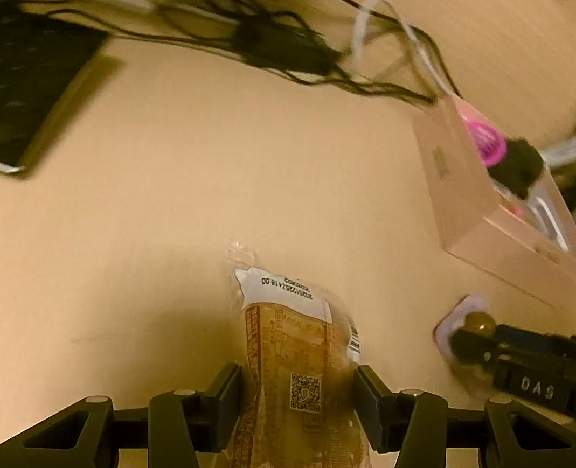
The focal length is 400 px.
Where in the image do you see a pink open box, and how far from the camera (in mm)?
[494,213], 290 mm

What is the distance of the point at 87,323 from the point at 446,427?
0.158 metres

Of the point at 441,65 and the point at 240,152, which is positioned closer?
the point at 240,152

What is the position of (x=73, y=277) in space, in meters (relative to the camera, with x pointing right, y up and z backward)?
(-0.105, -0.019, -0.177)

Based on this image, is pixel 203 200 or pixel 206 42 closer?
pixel 203 200

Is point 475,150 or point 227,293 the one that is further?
point 475,150

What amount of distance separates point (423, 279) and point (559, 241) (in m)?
0.241

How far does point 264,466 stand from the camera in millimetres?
106

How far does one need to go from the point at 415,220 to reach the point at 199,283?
0.206 metres

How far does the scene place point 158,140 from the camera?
0.840ft

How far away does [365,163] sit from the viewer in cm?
35.3

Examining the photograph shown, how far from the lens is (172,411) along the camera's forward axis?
85mm

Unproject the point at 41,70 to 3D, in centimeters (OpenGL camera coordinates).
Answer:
(-14.8, 10.3, -19.7)

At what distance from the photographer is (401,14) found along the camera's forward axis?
1.332 feet

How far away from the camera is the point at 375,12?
1.320 feet

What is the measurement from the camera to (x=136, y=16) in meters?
0.341

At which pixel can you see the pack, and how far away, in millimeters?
(450, 320), 270 millimeters

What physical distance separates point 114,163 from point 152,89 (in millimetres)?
89

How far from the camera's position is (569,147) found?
18.85 inches
